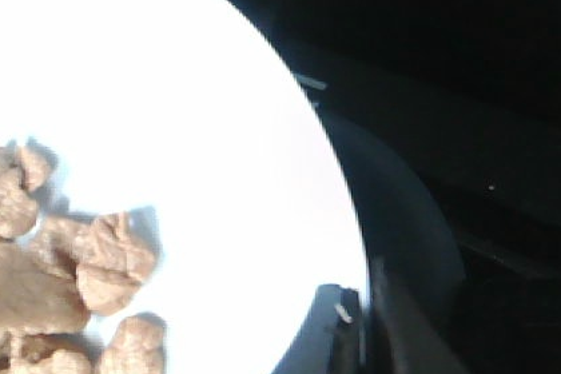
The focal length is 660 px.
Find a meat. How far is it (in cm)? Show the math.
Location: (22, 302)
Edges: (25, 333), (37, 258)
Span in pixels = √((37 − 25)² + (333 − 258)²) = 76 px
Actual span ≈ 1.7 cm
Distance = focal length × actual span ÷ span in pixels = 660 × 1.7 ÷ 76 = 14.8 cm
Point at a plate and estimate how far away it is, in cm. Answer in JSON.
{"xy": [130, 47], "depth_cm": 13.6}
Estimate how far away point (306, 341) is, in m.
0.09
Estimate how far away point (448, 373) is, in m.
0.08
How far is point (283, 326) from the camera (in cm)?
13.3
